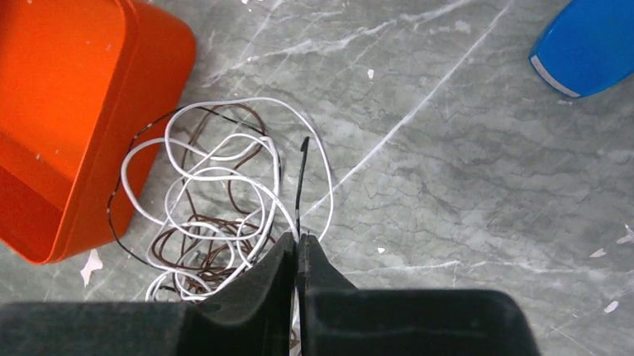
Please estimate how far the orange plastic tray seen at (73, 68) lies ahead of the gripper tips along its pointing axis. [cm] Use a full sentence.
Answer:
To be level with the orange plastic tray, the gripper must still advance 16 cm.
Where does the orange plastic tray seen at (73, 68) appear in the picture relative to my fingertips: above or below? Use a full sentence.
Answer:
The orange plastic tray seen at (73, 68) appears above the fingertips in the picture.
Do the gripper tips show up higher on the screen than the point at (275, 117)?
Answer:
No.
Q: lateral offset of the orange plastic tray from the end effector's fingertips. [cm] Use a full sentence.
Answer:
With respect to the gripper tips, the lateral displacement of the orange plastic tray is 18 cm left.
